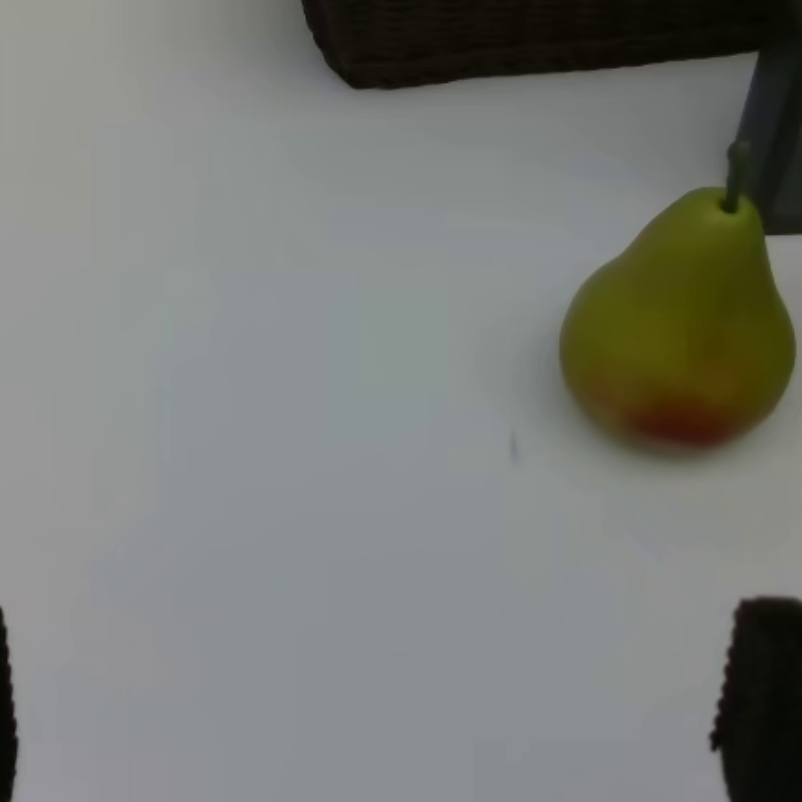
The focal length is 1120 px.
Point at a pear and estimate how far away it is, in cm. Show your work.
Pixel: (680, 347)
Opposite edges: (633, 243), (778, 401)
Apparent size = √((778 - 633)² + (401 - 243)²) = 214 px
Actual size ≈ 6.5 cm
Depth = focal length · actual size / apparent size = 1120 · 6.5 / 214 = 34.0 cm
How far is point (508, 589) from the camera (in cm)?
34.1
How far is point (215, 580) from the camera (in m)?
0.345
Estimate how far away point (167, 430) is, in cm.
37.9
